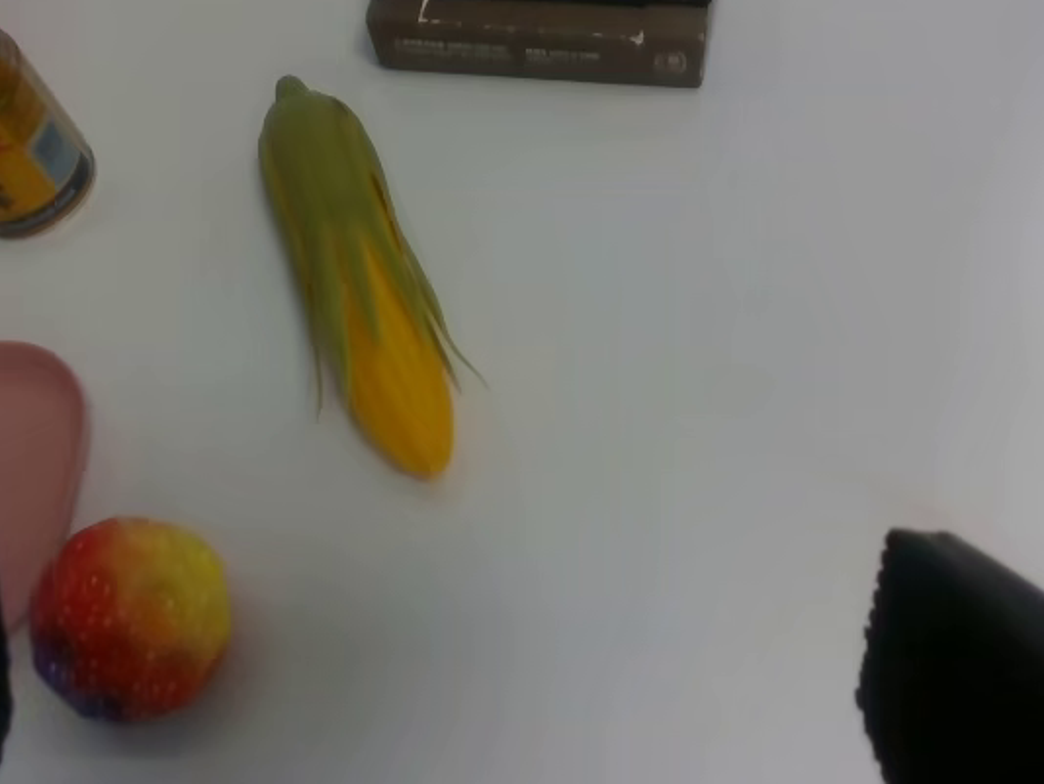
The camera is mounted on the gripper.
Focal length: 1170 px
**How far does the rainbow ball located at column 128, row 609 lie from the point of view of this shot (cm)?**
36.0

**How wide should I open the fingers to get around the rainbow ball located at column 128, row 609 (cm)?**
6.1

